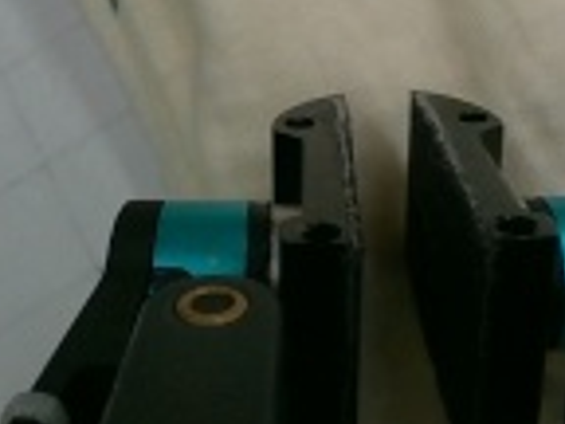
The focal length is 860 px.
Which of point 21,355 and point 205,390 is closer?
point 205,390

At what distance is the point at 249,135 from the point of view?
111 millimetres

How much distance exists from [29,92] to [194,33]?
1.14 inches

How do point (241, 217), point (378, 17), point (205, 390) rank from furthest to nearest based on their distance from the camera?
1. point (378, 17)
2. point (241, 217)
3. point (205, 390)

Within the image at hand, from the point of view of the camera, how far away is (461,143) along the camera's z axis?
0.09 m

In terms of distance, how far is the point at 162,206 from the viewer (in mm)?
82

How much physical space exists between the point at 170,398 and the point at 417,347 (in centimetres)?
4.5

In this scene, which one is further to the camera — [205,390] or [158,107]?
[158,107]

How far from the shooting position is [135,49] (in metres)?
0.14

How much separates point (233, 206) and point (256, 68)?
3.7 centimetres

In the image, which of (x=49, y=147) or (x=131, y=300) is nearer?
(x=131, y=300)

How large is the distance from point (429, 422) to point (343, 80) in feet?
0.14

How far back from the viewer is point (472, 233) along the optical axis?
77 millimetres

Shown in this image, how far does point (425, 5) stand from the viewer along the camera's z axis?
0.414 feet

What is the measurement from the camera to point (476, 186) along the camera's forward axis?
80mm

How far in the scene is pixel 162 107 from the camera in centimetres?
13.3

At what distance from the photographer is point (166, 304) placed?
0.222 feet

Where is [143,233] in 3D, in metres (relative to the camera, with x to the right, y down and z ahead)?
(-0.013, 0.002, 0.080)

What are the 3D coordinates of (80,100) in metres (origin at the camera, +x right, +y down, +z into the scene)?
(-0.032, -0.018, 0.137)

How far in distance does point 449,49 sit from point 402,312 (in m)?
0.04

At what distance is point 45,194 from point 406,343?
0.06 metres

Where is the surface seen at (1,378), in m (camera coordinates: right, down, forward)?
(-0.040, 0.024, 0.125)

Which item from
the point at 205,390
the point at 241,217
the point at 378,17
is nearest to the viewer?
the point at 205,390
